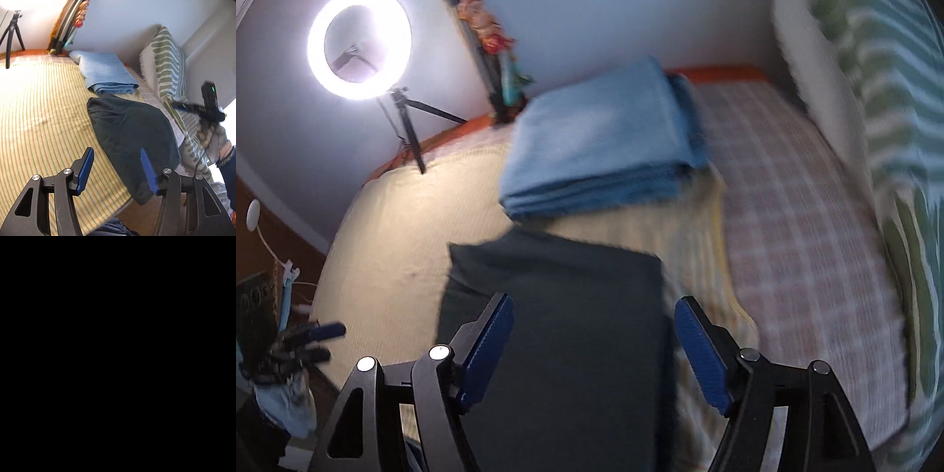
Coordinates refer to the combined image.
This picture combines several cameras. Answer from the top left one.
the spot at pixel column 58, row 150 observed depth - 18.6 cm.
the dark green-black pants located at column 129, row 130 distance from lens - 27.9 cm.
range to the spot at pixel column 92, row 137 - 24.5 cm.
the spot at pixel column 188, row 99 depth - 122.0 cm.
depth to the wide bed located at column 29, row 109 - 19.1 cm.
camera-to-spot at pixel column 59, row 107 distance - 24.2 cm.
